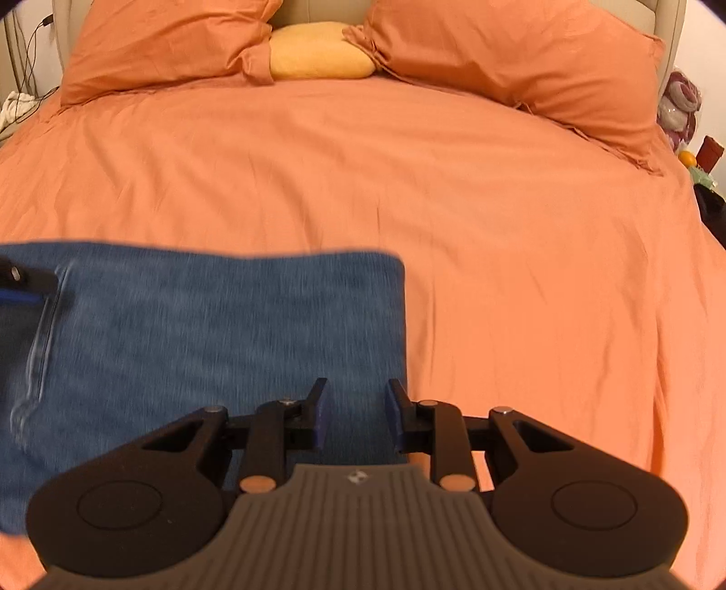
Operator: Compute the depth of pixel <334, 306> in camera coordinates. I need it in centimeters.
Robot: 23.1
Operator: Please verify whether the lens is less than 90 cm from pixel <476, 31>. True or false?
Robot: true
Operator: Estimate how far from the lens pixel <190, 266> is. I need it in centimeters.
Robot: 24.2
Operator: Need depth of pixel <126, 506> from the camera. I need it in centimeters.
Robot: 4.2
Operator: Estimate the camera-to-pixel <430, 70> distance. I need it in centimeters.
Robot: 47.4
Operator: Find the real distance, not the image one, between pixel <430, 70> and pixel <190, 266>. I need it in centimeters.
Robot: 50.5
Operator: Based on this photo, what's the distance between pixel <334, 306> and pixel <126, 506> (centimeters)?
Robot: 19.4
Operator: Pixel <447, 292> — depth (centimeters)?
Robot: 25.6
